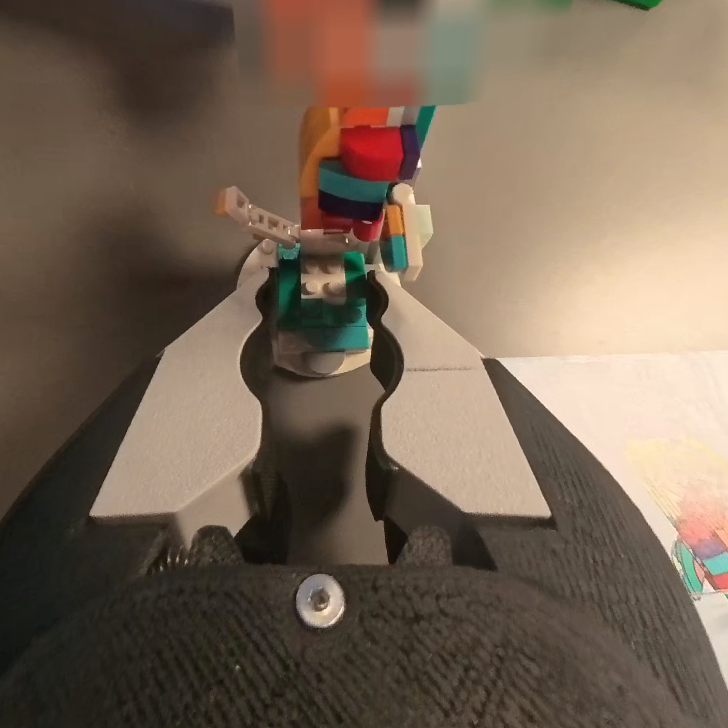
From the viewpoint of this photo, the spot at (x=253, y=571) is 6 cm away.
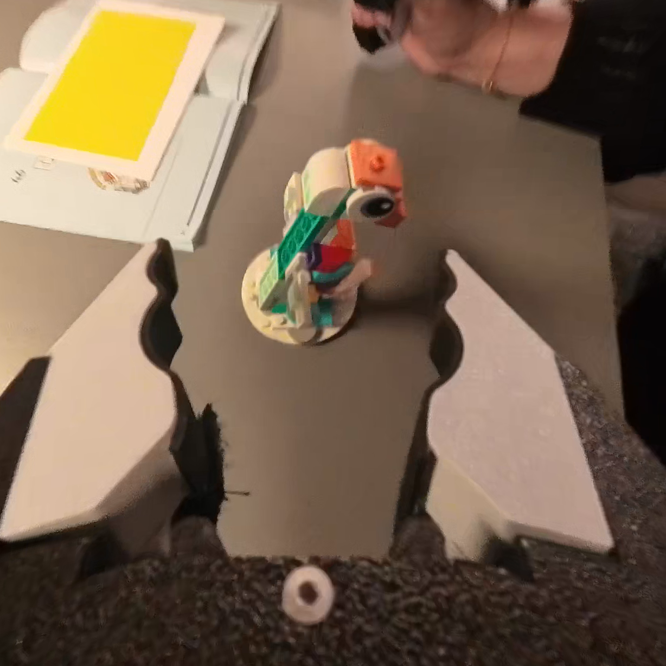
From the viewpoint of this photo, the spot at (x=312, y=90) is 31 cm away.
